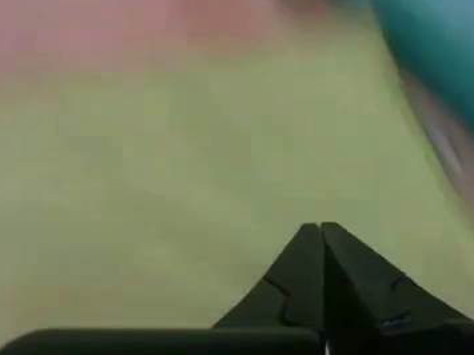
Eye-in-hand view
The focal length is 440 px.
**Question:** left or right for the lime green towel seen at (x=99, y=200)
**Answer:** Left

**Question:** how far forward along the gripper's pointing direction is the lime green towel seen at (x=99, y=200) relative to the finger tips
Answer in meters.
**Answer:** Approximately 0.035 meters

